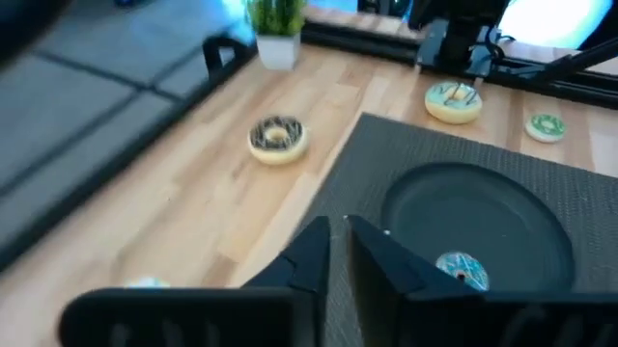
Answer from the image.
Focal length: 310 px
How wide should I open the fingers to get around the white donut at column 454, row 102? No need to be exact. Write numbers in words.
Eight centimetres.

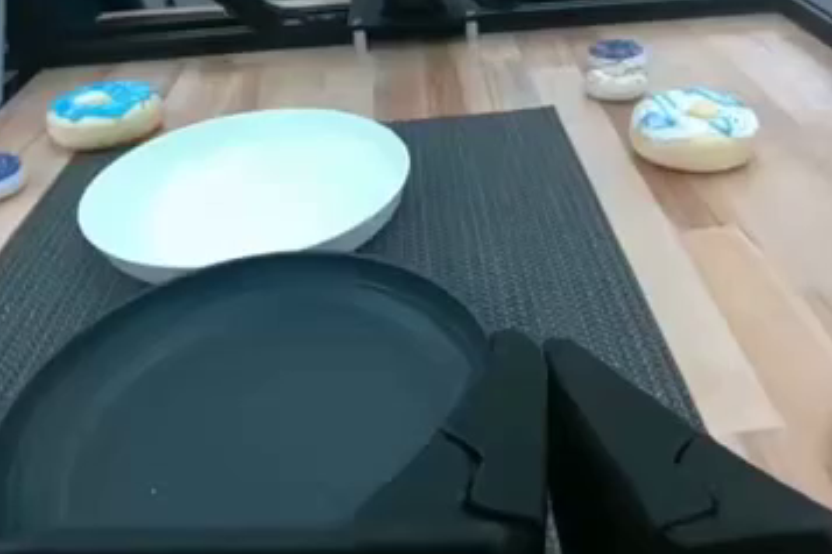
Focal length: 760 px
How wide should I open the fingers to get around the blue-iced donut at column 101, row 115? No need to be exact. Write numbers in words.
Eight centimetres.

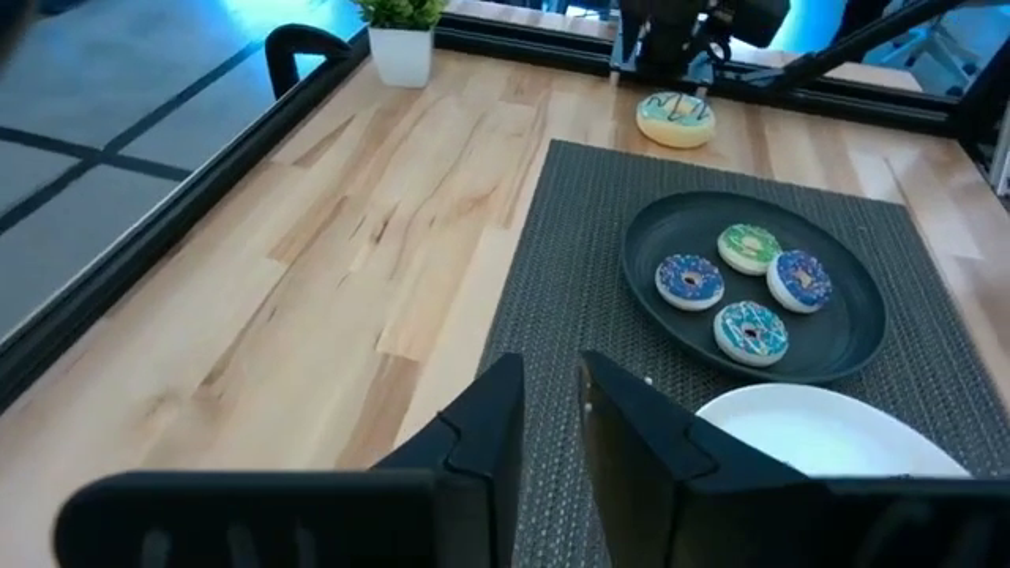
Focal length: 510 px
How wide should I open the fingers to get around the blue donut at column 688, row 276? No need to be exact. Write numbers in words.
Five centimetres.

